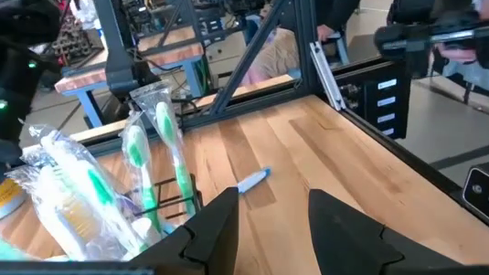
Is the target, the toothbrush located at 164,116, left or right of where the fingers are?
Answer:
Horizontally, the toothbrush located at 164,116 is offset from the gripper to the left.
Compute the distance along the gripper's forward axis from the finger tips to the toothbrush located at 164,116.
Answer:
Moving straight along its axis, the tool tip reaches the level of the toothbrush located at 164,116 after 116 mm.
